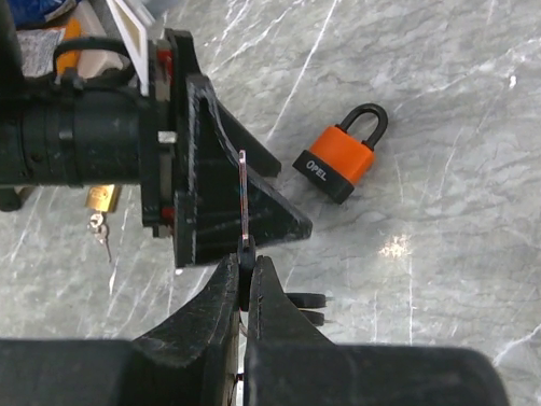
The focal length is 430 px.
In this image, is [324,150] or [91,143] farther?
[324,150]

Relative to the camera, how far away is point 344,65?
1.110 feet

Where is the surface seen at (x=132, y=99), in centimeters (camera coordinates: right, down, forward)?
(-7.4, -5.5, 22.4)

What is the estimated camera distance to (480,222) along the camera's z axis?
26.1 centimetres

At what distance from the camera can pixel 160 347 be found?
2.74 inches

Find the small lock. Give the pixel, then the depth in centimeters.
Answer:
[100,198], 43.9 centimeters

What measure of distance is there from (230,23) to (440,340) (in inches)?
13.30

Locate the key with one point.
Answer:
[243,186]

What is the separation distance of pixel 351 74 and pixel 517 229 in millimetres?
164

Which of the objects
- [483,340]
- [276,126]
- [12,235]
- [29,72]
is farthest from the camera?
[12,235]

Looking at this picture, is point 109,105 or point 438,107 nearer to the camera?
point 109,105

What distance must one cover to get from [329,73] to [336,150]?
0.080m

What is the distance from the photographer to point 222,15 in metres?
0.426

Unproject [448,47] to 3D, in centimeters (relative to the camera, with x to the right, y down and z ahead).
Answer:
(12.4, -10.8, 29.8)

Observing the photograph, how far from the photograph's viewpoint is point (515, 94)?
0.881 ft

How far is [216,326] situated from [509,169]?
0.788 ft

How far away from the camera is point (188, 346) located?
7.2 cm

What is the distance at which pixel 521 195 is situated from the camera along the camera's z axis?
0.831ft

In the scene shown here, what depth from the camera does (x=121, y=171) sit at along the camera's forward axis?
9.03 inches
